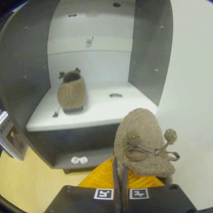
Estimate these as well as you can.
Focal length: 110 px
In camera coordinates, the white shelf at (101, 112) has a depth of 26.2 cm.
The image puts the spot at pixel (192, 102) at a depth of 16.5 cm.
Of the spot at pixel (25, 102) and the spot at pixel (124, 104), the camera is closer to the spot at pixel (25, 102).
